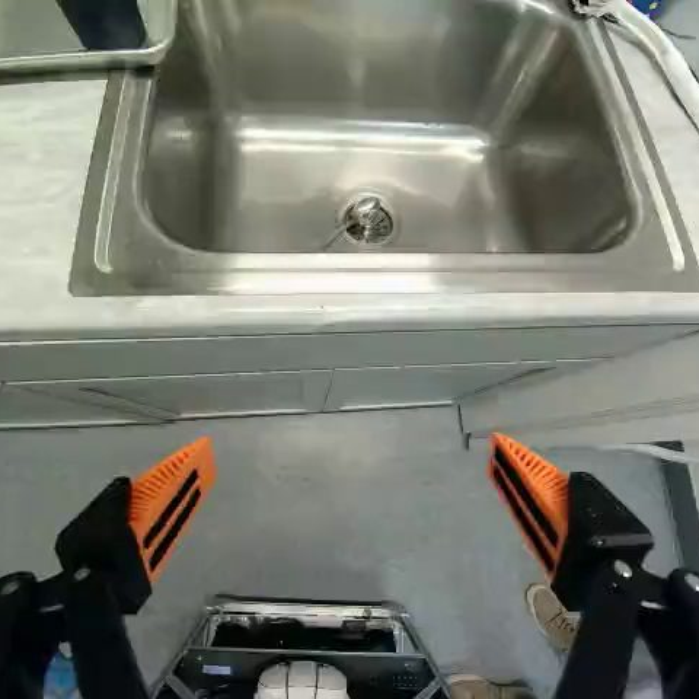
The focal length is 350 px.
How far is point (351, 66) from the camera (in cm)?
54.1
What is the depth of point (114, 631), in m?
0.088
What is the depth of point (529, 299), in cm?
35.3
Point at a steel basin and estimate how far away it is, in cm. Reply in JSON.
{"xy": [482, 117], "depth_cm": 61.8}
